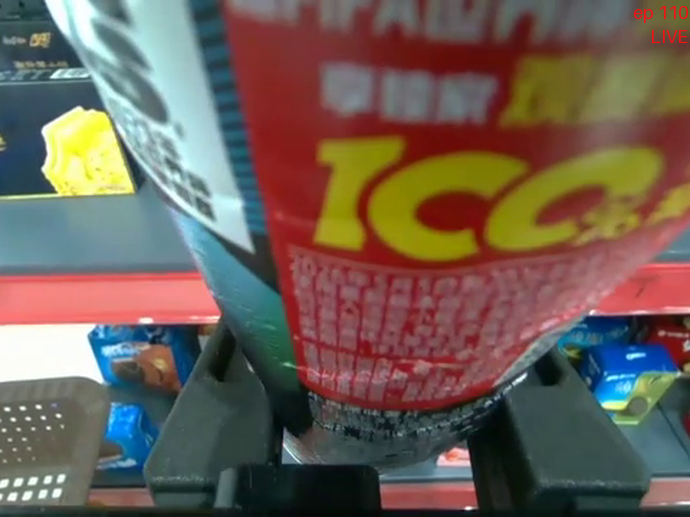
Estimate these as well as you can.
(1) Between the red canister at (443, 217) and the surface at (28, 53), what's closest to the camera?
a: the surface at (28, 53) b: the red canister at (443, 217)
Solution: b
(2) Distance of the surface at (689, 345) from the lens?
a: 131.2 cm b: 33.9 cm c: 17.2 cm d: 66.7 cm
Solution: d
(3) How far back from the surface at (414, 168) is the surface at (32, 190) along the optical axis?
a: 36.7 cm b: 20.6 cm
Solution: a
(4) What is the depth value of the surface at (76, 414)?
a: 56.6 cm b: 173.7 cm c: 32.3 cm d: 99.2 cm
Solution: c
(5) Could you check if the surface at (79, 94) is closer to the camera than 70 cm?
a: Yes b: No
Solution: a
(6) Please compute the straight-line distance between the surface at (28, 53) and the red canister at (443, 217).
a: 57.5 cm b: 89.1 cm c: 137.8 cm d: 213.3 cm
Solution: a
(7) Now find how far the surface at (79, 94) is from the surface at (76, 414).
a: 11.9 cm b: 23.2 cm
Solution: b
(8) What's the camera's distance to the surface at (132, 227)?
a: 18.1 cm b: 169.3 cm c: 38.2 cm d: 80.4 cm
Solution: c
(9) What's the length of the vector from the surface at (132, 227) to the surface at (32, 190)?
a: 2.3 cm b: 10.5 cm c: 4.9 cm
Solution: b
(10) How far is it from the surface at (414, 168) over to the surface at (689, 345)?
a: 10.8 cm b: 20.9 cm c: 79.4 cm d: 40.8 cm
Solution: c
